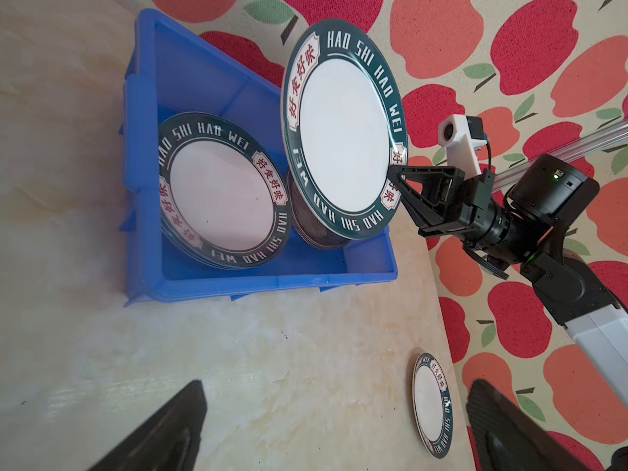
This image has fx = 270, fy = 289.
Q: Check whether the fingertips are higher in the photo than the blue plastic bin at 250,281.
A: No.
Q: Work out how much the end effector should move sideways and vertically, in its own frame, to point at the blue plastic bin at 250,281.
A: Aligning the claw with the blue plastic bin at 250,281 in the gripper's frame takes 74 millimeters to the left and 50 millimeters down.
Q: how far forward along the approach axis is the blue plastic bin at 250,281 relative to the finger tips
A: I'd say 135 millimeters.
